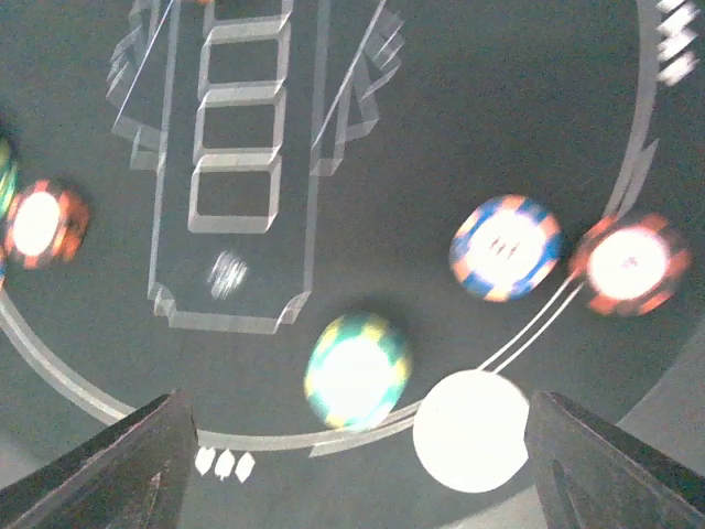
How far would I have to move to get from the point at x=449, y=148 to the point at x=188, y=419 in a straight line? Measure in inches. A rough figure will do. Leave out the unit.
=> 6
Please report the distance between the lens and the green chip near x=358, y=369. Measure in inches. A rough figure will do. Leave out the unit.
=> 7
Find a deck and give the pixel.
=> Not in view
Please tell me the depth of the point at x=65, y=266 as seen from the camera. Measure in inches. A rough figure will do. Leave out the unit.
=> 9
Point to a red chip.
=> x=629, y=265
